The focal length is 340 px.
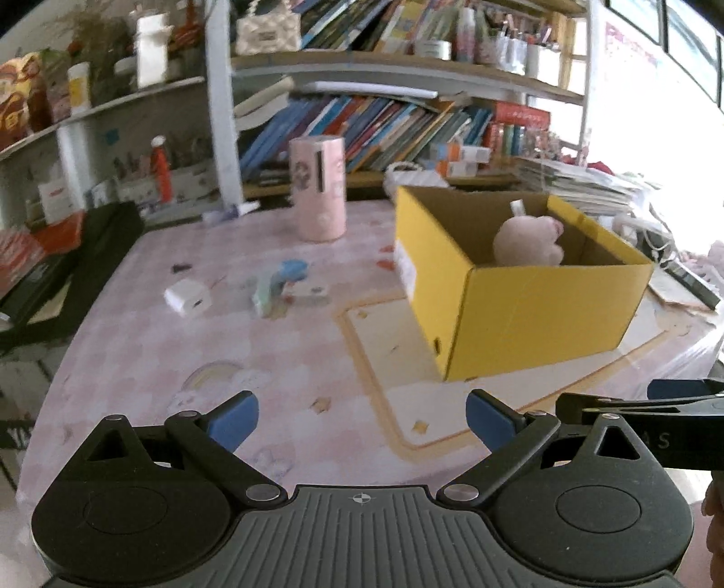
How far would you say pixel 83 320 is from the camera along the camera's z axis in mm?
366

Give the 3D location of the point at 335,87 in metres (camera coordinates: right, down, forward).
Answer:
(-0.058, -0.471, 0.595)

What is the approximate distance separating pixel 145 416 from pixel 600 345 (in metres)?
0.481

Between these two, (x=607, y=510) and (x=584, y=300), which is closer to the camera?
(x=607, y=510)

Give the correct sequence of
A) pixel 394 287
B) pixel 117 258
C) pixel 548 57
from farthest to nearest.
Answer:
pixel 548 57
pixel 117 258
pixel 394 287

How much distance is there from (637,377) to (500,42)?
74.4 centimetres

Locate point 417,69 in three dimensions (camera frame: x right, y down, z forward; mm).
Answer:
(132, -591, 661)

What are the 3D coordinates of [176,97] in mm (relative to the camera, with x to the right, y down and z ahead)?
(-512, -587, 680)

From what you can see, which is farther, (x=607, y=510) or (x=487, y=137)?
(x=487, y=137)

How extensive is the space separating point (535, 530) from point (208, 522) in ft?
0.192

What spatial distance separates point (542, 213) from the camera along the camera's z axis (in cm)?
44.2

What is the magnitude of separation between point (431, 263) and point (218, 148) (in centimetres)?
51.0

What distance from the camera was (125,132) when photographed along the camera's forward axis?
681mm

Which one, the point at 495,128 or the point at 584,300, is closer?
the point at 584,300

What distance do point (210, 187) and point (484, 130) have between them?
729mm

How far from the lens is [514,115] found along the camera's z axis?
0.774 meters

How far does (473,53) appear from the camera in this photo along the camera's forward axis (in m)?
0.603

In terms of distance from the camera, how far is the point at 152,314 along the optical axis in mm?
380

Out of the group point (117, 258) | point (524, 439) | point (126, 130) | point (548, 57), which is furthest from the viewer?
point (126, 130)

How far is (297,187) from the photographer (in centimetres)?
49.0

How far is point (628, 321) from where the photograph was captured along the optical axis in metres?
0.304

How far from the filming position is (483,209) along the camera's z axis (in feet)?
1.400

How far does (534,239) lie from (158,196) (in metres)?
0.821
